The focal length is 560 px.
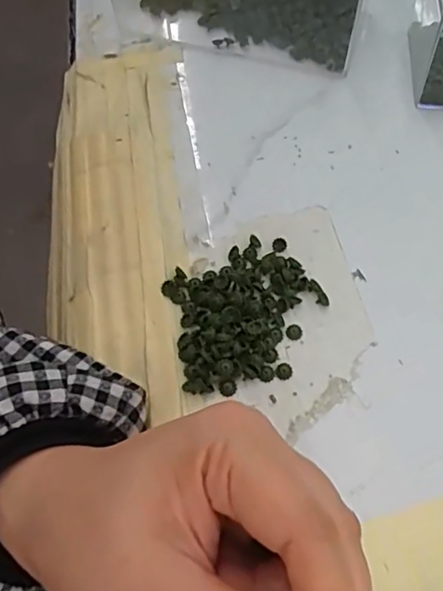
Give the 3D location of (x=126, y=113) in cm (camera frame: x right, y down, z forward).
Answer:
(-6.1, -11.7, 35.3)

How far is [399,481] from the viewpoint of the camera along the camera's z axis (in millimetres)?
256

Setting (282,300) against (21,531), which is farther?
(282,300)

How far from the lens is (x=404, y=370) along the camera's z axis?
0.912ft

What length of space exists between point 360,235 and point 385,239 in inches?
0.58

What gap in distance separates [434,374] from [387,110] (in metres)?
0.18

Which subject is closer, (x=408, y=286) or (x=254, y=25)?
(x=408, y=286)

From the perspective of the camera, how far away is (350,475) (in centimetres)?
25.9

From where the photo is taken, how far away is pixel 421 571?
0.24m

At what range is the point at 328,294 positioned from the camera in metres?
0.30

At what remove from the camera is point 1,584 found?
233 millimetres

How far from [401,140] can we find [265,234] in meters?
0.12

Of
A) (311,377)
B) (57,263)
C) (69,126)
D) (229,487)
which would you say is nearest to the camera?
(229,487)

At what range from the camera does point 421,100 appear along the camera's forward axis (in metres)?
0.35

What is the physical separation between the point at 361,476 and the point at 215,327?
0.10 metres

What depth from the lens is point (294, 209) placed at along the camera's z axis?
32.1 centimetres

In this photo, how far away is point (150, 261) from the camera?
0.999 feet

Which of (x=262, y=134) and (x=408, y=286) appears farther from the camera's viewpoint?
(x=262, y=134)

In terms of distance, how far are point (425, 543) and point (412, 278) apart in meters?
0.13

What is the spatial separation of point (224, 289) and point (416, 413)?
0.366 feet

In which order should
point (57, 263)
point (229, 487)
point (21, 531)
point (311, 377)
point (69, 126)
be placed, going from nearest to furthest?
point (229, 487), point (21, 531), point (311, 377), point (57, 263), point (69, 126)

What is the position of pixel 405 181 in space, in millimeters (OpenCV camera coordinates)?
(113, -70, 328)

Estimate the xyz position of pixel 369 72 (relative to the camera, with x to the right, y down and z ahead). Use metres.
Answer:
(0.104, -0.156, 0.367)
